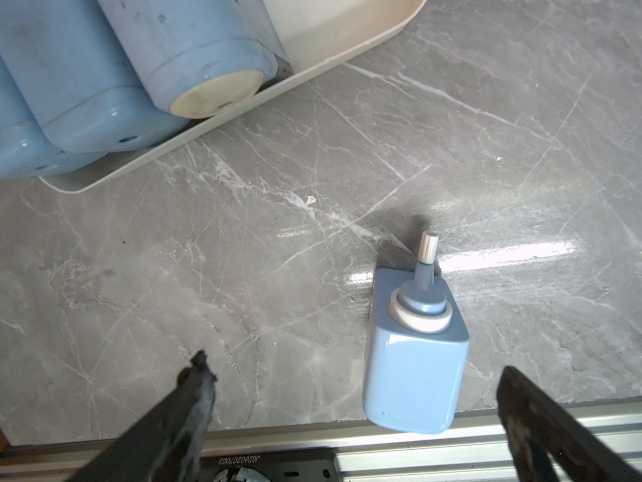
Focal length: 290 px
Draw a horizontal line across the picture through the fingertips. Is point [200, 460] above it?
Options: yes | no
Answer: no
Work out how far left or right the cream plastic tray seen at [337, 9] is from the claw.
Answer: left by 0.013 m
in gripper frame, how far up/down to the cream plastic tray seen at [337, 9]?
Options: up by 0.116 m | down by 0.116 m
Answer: up by 0.116 m
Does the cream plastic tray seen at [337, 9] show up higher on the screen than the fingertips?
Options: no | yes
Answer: yes
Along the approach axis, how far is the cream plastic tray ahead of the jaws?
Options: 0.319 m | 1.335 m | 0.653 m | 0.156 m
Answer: 0.156 m
